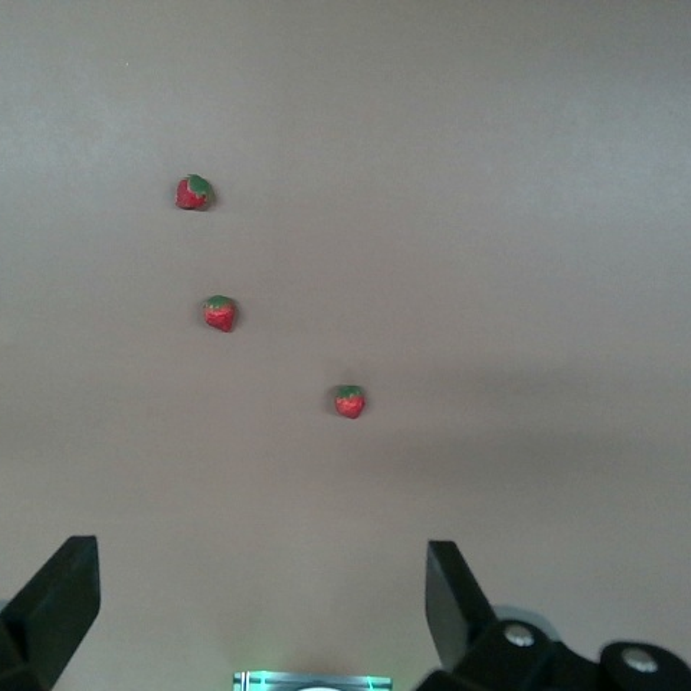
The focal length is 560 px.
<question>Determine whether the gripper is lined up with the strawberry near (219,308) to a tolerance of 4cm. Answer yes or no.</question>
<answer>no</answer>
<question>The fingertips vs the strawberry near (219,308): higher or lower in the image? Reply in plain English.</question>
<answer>The fingertips are lower in the image.</answer>
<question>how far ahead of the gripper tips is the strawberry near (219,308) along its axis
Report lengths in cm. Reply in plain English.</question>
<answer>Projected onto the approach axis, the distance from the fingertips to the strawberry near (219,308) comes to 40.9cm.</answer>
